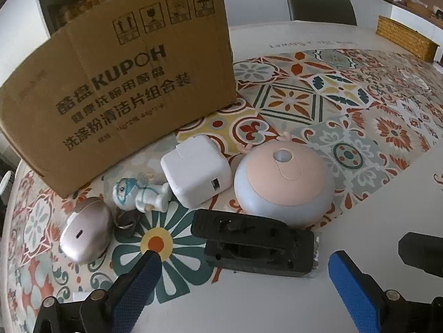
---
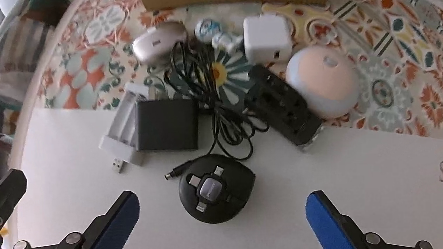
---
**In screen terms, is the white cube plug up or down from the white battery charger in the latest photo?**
up

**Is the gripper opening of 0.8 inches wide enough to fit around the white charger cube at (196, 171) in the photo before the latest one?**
nope

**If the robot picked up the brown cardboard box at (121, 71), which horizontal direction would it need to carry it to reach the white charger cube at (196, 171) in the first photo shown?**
right

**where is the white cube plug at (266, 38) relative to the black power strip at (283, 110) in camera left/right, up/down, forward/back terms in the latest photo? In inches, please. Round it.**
left by 0 / up by 3 / forward by 1

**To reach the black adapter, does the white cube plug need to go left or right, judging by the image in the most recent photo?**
left

